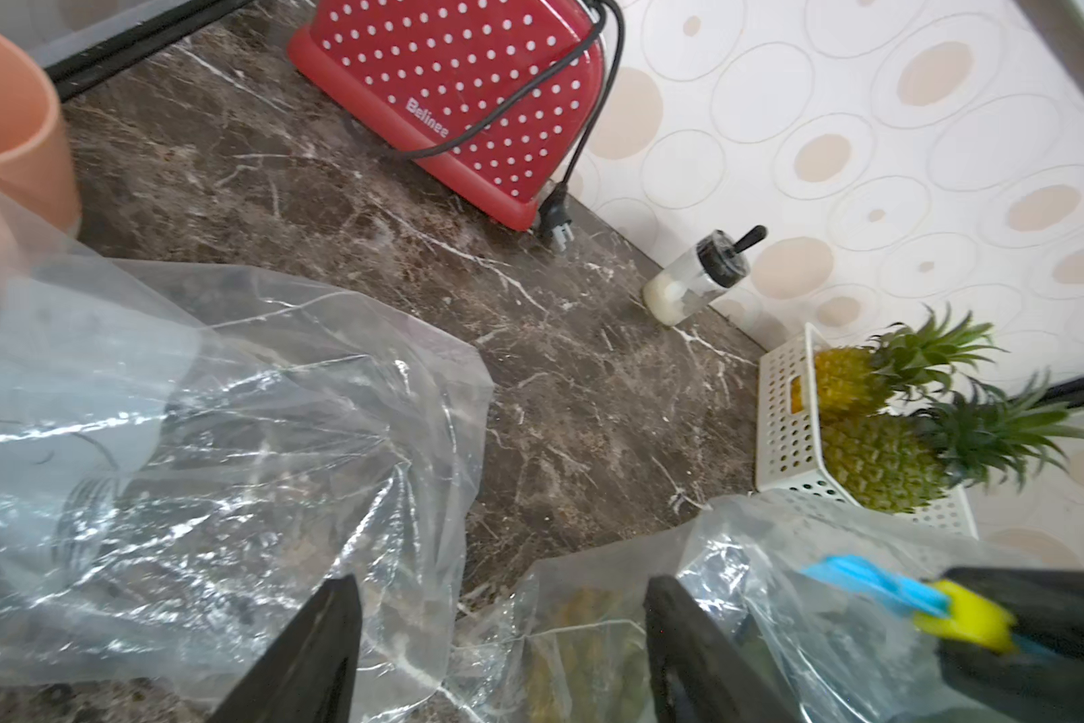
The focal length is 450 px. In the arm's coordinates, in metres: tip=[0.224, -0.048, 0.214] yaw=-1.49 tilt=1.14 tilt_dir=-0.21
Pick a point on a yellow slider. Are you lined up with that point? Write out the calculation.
Yellow slider: at (963, 618)
Going straight down, the gripper lands at: (295, 644)
Offset right in the image ≈ 0.072 m
Offset up in the image ≈ -0.003 m
Image right, in the arm's axes = (cos(yaw), sin(yaw)) = (cos(-1.49), sin(-1.49)) = (0.081, -0.997)
Image up, in the arm's axes = (-sin(yaw), cos(yaw)) = (0.997, 0.081)
Move = offset right × image right + offset up × image up = 0.072 × (0.081, -0.997) + (-0.003) × (0.997, 0.081) = (0.003, -0.072) m
Goal = tip + move = (0.224, -0.048) + (0.003, -0.072) = (0.227, -0.120) m
Distance to move = √(0.003² + (-0.072)²) = 0.072 m
Lined up (within 0.02 m)? 0.072 ≥ 0.02, so no
